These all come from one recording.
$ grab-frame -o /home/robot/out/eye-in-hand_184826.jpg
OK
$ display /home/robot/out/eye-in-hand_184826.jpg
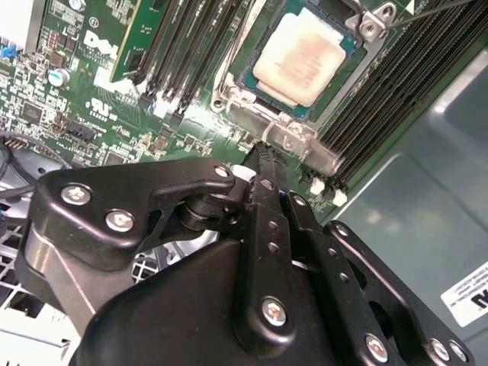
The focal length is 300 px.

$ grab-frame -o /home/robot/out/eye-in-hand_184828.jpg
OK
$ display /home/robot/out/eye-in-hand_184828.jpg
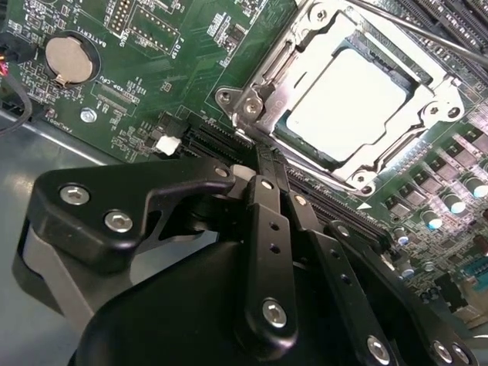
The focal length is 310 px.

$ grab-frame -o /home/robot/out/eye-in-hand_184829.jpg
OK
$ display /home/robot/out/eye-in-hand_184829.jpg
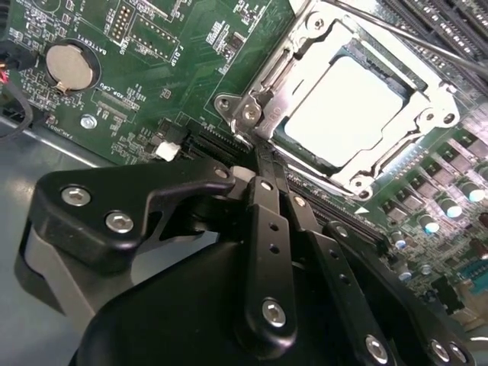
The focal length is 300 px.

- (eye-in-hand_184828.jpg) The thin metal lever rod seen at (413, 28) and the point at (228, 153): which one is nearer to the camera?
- The thin metal lever rod seen at (413, 28)
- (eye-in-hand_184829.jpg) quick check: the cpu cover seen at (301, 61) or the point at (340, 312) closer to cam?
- The point at (340, 312)
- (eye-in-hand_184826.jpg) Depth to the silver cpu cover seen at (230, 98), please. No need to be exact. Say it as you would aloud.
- Eighteen centimetres
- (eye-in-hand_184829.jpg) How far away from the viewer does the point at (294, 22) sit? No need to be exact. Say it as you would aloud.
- Twelve centimetres
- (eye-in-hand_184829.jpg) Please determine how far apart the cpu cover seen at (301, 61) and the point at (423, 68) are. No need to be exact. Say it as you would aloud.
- Six centimetres
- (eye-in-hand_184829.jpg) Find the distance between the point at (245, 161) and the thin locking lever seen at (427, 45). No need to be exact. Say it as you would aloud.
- Ten centimetres
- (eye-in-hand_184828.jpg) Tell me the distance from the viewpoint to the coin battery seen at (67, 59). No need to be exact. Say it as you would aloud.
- Thirteen centimetres
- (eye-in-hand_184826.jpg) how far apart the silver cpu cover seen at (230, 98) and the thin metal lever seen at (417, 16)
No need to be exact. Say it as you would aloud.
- Eleven centimetres
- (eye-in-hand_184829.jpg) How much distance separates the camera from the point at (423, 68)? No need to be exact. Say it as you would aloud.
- Thirteen centimetres
